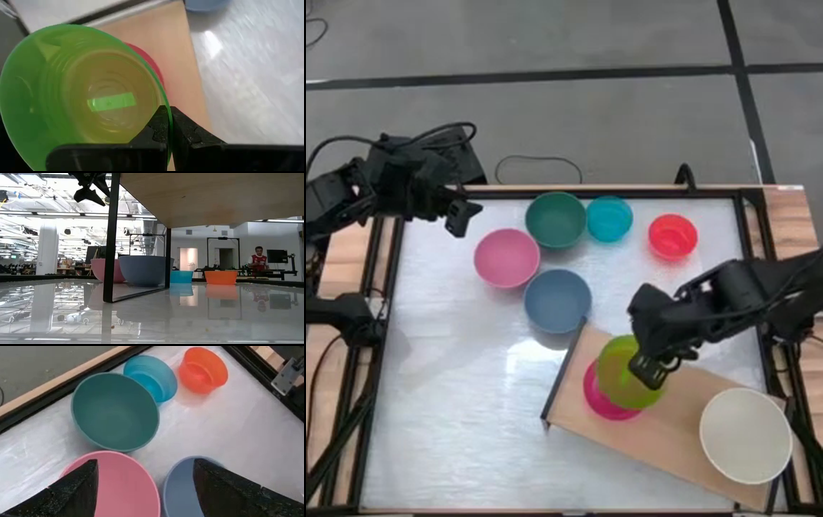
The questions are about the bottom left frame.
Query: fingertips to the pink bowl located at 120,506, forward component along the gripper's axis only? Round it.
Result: roughly 0.21 m
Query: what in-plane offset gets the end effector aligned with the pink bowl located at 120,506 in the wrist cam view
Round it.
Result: left: 0.02 m, then down: 0.18 m
